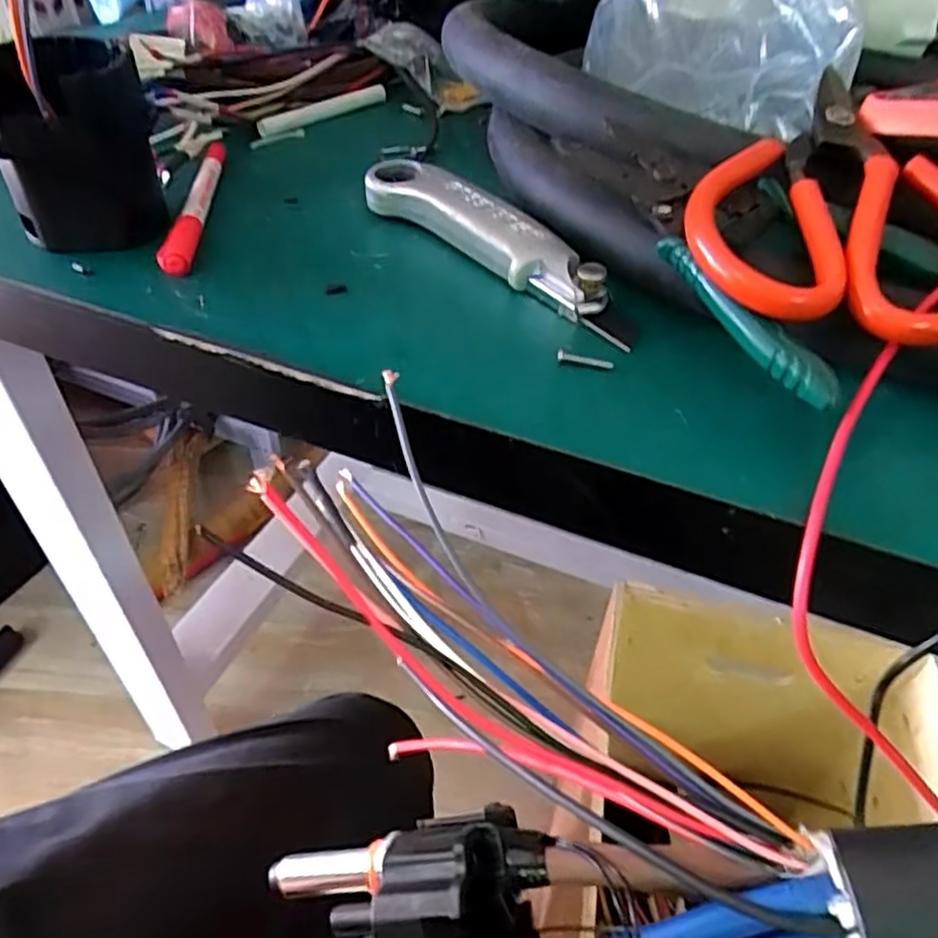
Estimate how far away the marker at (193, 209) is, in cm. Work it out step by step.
Opposite edges: (214, 141), (170, 276)
Physical size across the line of sight ≈ 7.2 cm
Size in pixels = √((214 − 170)² + (276 − 141)²) = 142 px
Focal length ≈ 710 px
Distance from the camera = focal length × physical size ÷ size in pixels = 710 × 7.2 ÷ 142 = 36.0 cm
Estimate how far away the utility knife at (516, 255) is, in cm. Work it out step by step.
Opposite edges: (364, 180), (633, 330)
Physical size across the line of sight ≈ 14.4 cm
Size in pixels = √((633 − 364)² + (330 − 180)²) = 308 px
Distance from the camera = focal length × physical size ÷ size in pixels = 710 × 14.4 ÷ 308 = 33.2 cm
